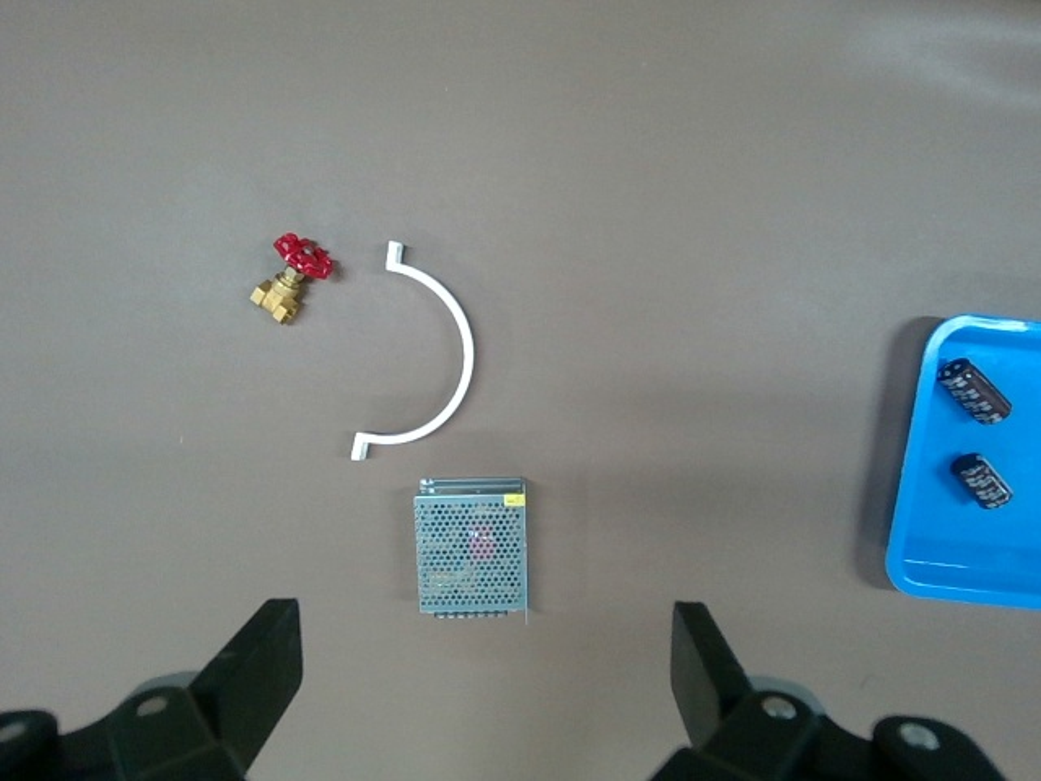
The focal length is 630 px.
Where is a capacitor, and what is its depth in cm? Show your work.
Position in the image: (973, 391)
Endpoints: (946, 365), (1001, 420)
Apparent size = √((1001 - 946)² + (420 - 365)²) = 78 px
True size ≈ 6.7 cm
Depth = focal length · true size / apparent size = 630 · 6.7 / 78 = 54.1 cm
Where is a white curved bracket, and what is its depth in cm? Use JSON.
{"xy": [396, 251], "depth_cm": 55.0}
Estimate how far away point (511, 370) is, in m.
0.584
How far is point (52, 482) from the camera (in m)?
0.588
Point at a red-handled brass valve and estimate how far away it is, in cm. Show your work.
Position in the image: (277, 293)
Endpoints: (261, 307), (314, 243)
Apparent size = √((314 - 261)² + (307 - 243)²) = 83 px
True size ≈ 7.3 cm
Depth = focal length · true size / apparent size = 630 · 7.3 / 83 = 55.4 cm
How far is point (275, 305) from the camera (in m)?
0.551
